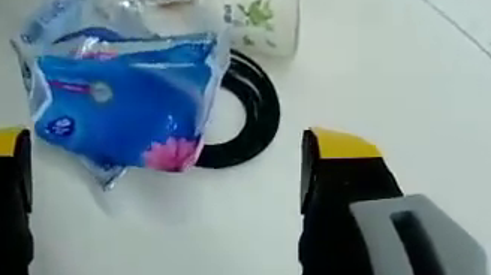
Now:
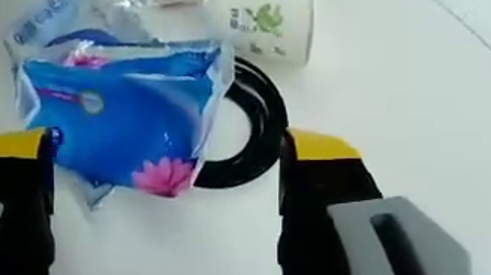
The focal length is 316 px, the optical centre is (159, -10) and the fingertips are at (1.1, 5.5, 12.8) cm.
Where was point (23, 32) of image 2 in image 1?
[30, 32]
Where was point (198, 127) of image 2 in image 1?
[200, 107]
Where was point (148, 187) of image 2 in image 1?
[157, 164]
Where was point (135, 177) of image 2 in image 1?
[145, 156]
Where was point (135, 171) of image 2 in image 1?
[144, 151]
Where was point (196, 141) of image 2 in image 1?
[198, 120]
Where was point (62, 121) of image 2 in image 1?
[72, 111]
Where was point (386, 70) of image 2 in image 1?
[371, 61]
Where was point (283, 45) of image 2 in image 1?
[274, 38]
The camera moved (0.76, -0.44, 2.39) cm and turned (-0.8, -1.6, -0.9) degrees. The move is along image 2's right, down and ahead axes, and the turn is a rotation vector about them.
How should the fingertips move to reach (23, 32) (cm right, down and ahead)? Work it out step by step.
Same point in image 1: (30, 32)
Lens distortion: too large to triangulate
Estimated depth ≈ 30.1 cm
Right of the camera ≈ -14.0 cm
Down from the camera ≈ 4.3 cm
Offset = (right, down, depth) - fingertips = (-14.0, 4.3, 30.1) - (1.1, 5.5, 12.8) = (-15.1, -1.2, 17.3) cm
Is that point where the fingertips would close? no
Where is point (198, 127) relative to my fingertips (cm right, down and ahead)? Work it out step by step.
Same point in image 1: (200, 107)
Lens distortion: too large to triangulate
Estimated depth ≈ 15.6 cm
Right of the camera ≈ 2.0 cm
Down from the camera ≈ 7.3 cm
Offset = (right, down, depth) - fingertips = (2.0, 7.3, 15.6) - (1.1, 5.5, 12.8) = (0.9, 1.8, 2.8) cm
Is that point where the fingertips would close? no
